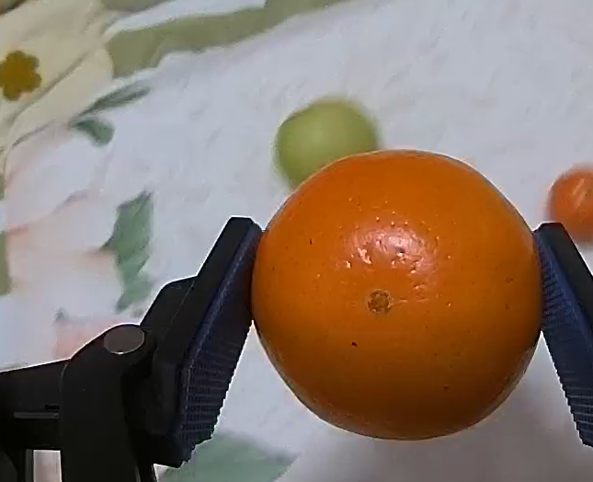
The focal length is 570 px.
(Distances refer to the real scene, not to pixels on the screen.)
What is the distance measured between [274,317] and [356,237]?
0.86 inches

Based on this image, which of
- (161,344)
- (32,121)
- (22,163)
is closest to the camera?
(161,344)

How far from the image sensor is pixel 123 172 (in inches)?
13.28

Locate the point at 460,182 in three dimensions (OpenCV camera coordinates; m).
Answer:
(0.031, -0.011, 0.104)

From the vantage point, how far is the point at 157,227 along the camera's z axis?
318 millimetres

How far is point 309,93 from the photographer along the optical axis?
33.6 centimetres

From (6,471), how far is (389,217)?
0.076 meters

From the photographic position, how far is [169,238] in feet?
1.029

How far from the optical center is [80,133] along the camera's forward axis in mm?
356

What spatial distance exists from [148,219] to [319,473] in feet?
0.546

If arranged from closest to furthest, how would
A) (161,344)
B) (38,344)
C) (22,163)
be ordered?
(161,344)
(38,344)
(22,163)

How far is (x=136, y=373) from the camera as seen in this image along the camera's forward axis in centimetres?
8.2

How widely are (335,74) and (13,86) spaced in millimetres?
483

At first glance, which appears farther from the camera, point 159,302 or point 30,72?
point 30,72

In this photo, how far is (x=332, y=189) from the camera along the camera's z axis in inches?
4.11

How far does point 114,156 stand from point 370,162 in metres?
0.270

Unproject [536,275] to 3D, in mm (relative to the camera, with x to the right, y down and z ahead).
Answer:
(45, 8, 102)

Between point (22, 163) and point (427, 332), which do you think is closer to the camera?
point (427, 332)

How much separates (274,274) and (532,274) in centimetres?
4.8

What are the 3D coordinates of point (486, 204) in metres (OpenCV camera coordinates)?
(0.035, -0.006, 0.102)

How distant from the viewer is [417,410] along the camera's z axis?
97 millimetres

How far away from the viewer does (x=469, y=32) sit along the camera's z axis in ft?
1.084

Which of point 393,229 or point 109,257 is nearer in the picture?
point 393,229
